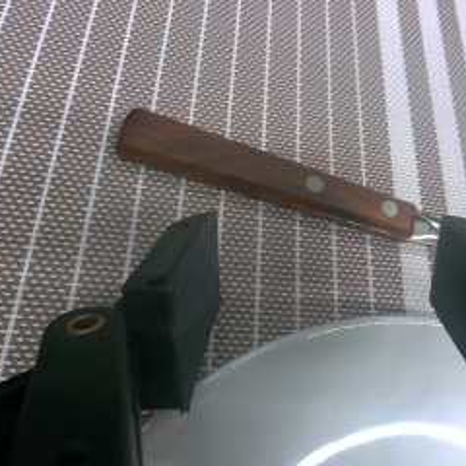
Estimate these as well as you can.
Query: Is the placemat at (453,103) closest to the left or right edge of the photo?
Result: right
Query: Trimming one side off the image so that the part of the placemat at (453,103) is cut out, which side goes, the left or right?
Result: right
